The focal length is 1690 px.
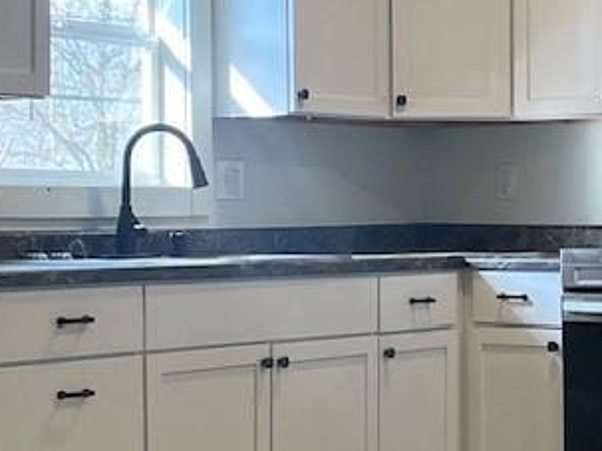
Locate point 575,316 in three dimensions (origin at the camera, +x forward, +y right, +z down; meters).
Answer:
(4.47, 0.73, 0.24)

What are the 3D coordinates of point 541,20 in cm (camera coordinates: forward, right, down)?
(493, 70, -60)

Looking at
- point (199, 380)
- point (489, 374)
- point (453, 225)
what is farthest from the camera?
point (453, 225)

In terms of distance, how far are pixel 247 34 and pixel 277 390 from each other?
45.4 inches

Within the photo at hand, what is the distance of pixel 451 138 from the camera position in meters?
5.51

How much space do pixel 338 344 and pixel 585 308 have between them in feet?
2.21

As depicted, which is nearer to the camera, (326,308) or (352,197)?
(326,308)

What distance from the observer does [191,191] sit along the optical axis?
480 cm

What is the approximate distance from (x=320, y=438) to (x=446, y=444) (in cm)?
51

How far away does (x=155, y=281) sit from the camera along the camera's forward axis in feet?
12.7

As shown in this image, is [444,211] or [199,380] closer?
[199,380]

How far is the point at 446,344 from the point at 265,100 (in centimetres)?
85

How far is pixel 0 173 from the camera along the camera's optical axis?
4400 millimetres

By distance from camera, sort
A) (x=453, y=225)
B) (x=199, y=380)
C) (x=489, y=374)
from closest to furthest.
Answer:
(x=199, y=380)
(x=489, y=374)
(x=453, y=225)

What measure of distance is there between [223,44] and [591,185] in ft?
4.02

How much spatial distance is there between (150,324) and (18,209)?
26.1 inches

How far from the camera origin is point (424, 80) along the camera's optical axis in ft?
16.4

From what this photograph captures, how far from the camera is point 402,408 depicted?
4510mm

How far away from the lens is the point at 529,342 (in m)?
4.60

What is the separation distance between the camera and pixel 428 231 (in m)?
5.55

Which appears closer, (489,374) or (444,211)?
(489,374)

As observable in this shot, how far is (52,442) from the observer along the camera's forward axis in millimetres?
3646

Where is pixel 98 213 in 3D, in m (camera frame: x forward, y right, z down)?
(4.55, -0.54, -0.03)
